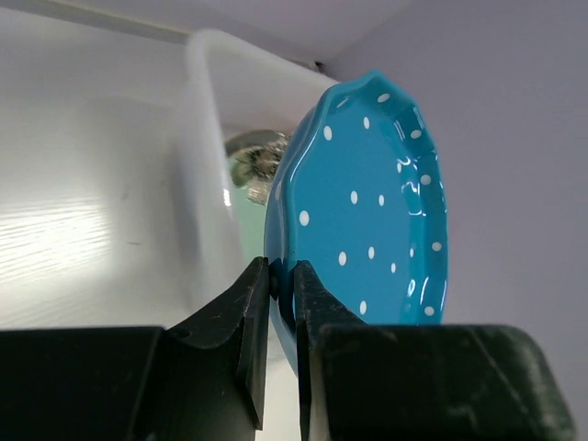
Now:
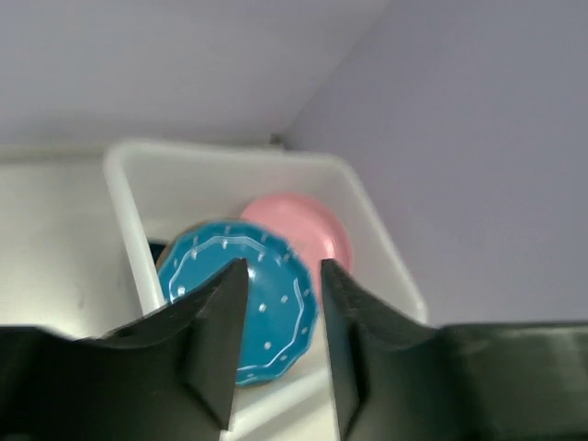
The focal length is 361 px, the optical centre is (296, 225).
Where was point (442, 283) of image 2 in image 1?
[453, 255]
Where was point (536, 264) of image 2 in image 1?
[552, 262]
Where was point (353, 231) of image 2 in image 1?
hidden
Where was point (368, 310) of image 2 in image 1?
on the gripper
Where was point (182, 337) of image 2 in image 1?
on the gripper
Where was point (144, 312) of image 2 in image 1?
[216, 228]
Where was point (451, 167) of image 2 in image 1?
[506, 149]
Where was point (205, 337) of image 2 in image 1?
on the gripper
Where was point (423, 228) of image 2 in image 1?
[453, 200]
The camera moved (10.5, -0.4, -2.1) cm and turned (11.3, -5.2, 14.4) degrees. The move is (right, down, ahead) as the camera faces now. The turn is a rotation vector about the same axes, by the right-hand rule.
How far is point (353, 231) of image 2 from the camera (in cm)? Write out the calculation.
Match in image 1: hidden, so can't triangulate
Depth by eye ≈ 60.7 cm
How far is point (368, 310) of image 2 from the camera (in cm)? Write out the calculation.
Match in image 1: it moves with the camera, so can't triangulate
Depth by eye ≈ 8.9 cm
